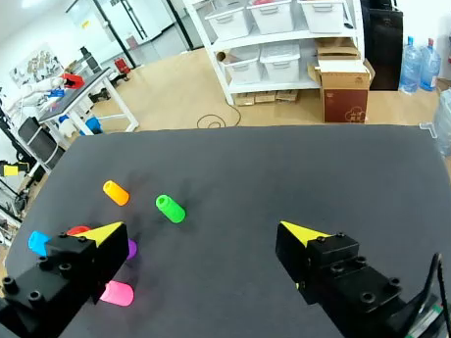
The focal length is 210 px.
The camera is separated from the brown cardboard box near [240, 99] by 1.77 metres.
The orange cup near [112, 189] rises 0.05 metres from the table.
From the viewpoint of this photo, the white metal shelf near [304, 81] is 1.43 metres away.
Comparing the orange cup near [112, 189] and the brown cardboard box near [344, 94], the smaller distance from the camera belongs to the orange cup.
